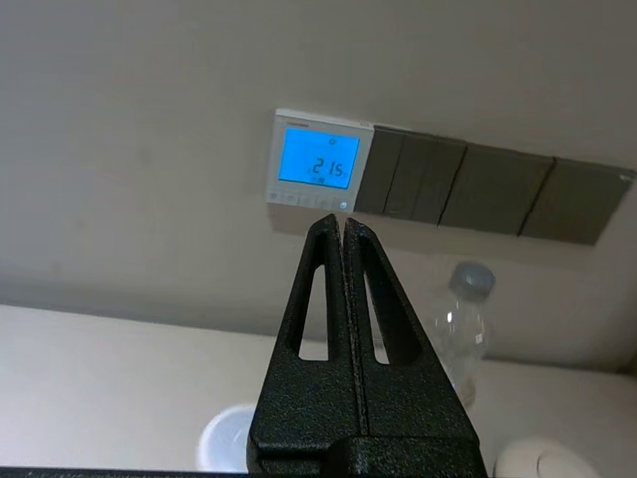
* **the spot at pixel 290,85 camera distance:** 36.8 cm
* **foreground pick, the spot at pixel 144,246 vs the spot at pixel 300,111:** The spot at pixel 300,111
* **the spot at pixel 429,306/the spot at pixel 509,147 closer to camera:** The spot at pixel 509,147
